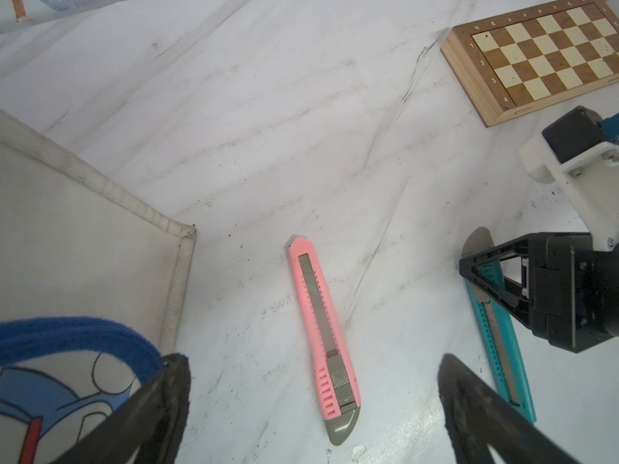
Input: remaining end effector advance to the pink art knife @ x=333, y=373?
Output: Approximately 8.1 centimetres.
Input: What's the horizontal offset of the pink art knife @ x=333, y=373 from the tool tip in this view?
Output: Roughly 1.5 centimetres right.
